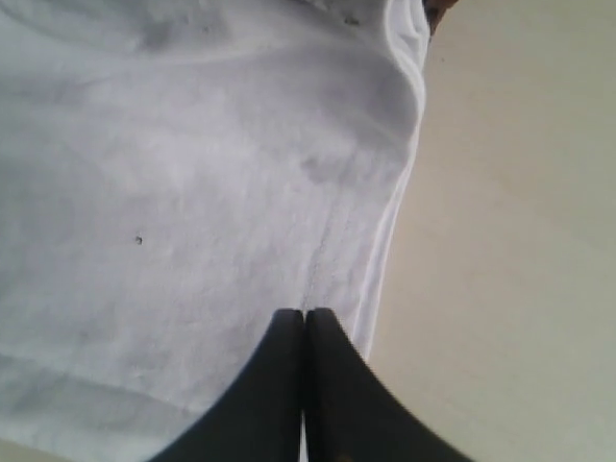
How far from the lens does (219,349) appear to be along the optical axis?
195 millimetres

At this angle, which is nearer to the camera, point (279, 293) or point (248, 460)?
point (248, 460)

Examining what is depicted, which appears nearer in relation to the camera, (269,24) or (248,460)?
(248,460)

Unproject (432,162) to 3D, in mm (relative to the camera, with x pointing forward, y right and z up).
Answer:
(212, 51, 28)

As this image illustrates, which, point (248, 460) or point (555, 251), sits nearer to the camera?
point (248, 460)

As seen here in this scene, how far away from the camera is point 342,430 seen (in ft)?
0.237

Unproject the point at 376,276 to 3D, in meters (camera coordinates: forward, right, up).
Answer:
(0.203, 0.027, -0.018)

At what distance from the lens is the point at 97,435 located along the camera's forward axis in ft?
0.617

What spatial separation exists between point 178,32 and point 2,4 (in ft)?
0.242

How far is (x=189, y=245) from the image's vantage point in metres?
0.199

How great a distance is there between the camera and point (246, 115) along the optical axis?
0.683 feet

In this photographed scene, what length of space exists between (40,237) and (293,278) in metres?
0.097

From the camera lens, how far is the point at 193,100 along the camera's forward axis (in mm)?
207

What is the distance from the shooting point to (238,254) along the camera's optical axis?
20.0 cm

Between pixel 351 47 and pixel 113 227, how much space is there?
0.117 m

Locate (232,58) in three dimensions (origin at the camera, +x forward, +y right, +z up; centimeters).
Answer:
(20.8, -3.1, 7.1)

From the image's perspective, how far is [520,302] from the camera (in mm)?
207

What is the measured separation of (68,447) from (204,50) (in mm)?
157

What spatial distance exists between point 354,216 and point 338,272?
23 millimetres

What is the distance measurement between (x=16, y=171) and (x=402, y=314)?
160mm

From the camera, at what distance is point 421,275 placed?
205 mm
